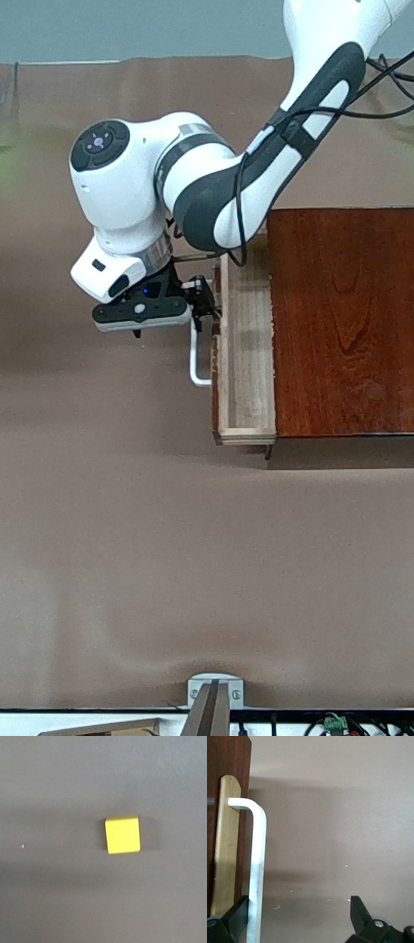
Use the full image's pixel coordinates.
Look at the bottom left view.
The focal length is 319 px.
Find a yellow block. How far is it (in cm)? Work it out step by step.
Pixel: (121, 836)
Edges: (121, 818), (124, 853)
Size in the image = √((124 − 121)² + (853 − 818)²) = 35 px
True size ≈ 5.3 cm
Distance from the camera = focal length × true size / size in the image = 319 × 5.3 / 35 = 48.3 cm
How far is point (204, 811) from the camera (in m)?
0.504
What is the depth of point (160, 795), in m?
0.500
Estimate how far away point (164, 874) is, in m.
0.540
